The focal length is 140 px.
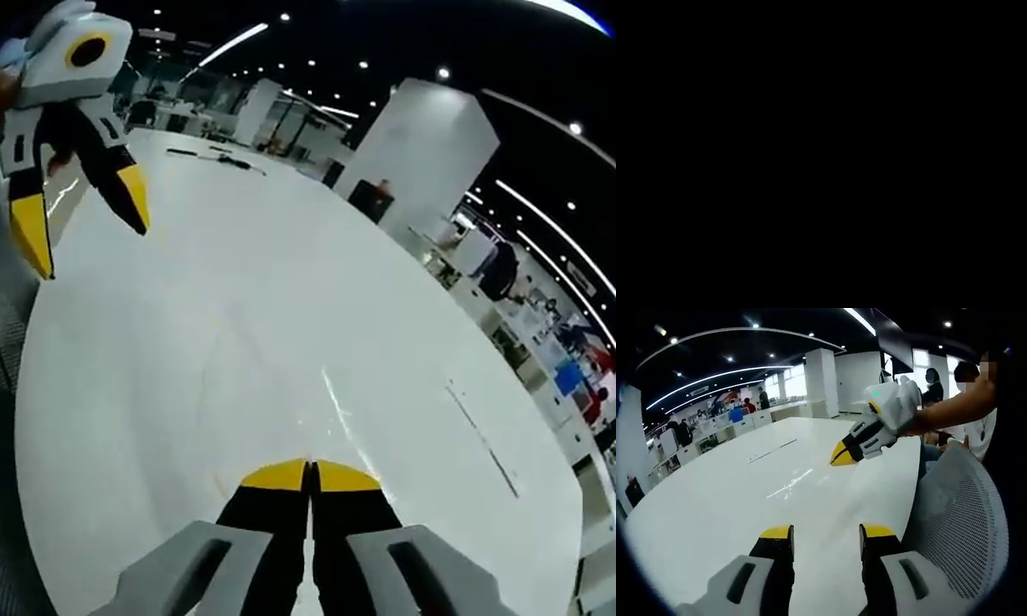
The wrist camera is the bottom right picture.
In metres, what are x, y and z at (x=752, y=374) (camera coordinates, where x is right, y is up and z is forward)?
(-3.112, 3.745, 4.305)

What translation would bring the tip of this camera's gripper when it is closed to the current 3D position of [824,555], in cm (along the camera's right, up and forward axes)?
(0.1, -10.9, 7.1)

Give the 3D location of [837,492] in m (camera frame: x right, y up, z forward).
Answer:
(0.031, -0.074, 0.337)

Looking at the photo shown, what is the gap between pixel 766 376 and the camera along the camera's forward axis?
15.593 feet

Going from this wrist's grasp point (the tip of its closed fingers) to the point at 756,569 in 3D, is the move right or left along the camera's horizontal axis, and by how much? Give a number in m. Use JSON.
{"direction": "left", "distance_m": 0.034}

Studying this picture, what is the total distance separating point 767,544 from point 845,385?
17.529 ft

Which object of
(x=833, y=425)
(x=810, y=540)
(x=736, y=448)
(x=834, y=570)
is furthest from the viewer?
(x=833, y=425)

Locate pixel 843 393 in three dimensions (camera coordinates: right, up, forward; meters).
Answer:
(0.687, 2.615, 4.662)

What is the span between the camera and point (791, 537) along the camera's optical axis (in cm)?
8.6

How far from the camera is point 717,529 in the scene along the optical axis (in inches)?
9.10

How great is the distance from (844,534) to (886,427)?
0.681 ft

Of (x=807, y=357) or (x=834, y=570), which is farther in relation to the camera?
(x=807, y=357)

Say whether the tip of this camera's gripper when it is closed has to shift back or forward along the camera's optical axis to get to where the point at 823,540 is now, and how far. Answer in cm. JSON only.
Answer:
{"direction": "forward", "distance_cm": 10.0}

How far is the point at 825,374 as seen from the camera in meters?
3.792

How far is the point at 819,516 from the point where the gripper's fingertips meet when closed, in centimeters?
16.5

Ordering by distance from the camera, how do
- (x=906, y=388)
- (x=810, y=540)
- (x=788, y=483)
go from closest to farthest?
(x=906, y=388) → (x=810, y=540) → (x=788, y=483)

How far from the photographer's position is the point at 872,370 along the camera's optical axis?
3637 millimetres

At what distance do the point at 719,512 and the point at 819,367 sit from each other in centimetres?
472.5

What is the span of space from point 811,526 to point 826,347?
537.4 centimetres

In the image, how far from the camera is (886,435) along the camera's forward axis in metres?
0.213

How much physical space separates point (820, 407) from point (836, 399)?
30.10 inches

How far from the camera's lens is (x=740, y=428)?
2.126 meters

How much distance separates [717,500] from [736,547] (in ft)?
0.683

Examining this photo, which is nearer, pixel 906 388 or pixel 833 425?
pixel 906 388

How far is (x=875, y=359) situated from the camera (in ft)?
11.049

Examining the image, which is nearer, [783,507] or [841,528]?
[841,528]

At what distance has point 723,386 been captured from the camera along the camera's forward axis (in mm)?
3757
